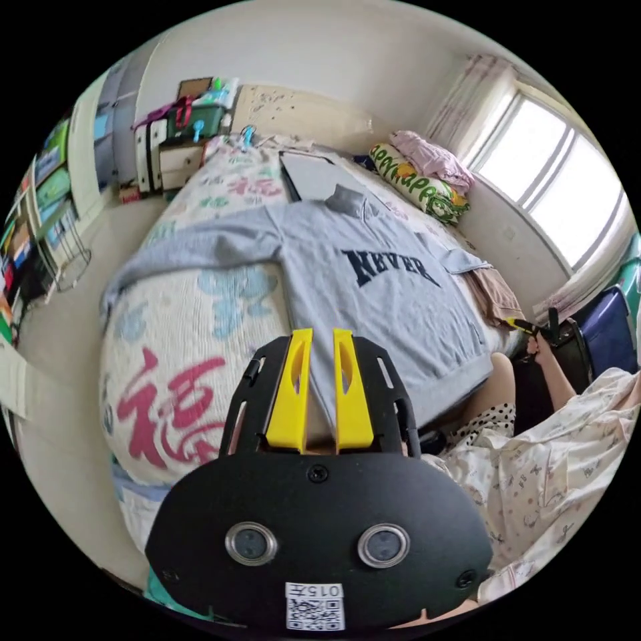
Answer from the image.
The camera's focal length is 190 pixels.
Q1. If you stretched a string from the point at (268, 285) straight to the point at (329, 274), how long would it be (cm)?
A1. ~12.8 cm.

Q2. Estimate depth: the point at (329, 274). Measure in cm.
A2. ~38.4 cm.

Q3. Could you check if the point at (177, 312) is closer to the camera than 10 cm?
A3. No.

Q4. how far away is the point at (336, 288) from the camera in this shot
Measure in cm.
A4. ~37.0 cm.

Q5. Less than 50 cm from the camera: is that where the point at (360, 305) is?
A5. Yes.

Q6. I want to know how far the point at (322, 278) is from the camera. Measure in cm.
A6. ~37.5 cm.

Q7. Give the depth of the point at (413, 355) relative to the camera. Measure in cm.
A7. ~34.3 cm.

